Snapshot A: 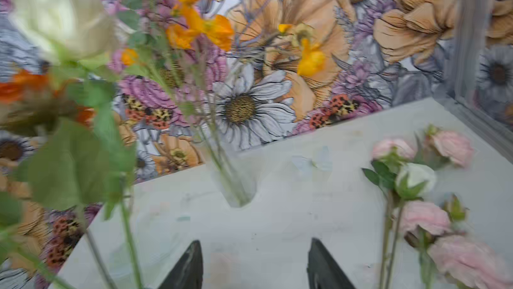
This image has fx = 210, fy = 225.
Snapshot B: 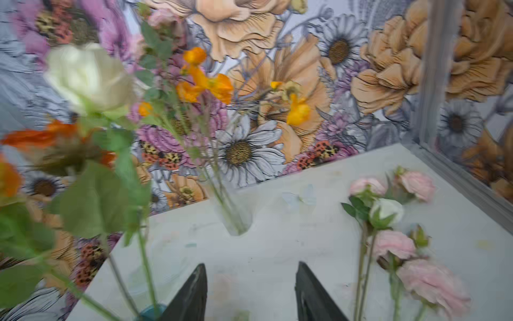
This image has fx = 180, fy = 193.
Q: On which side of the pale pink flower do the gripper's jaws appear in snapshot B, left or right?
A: Left
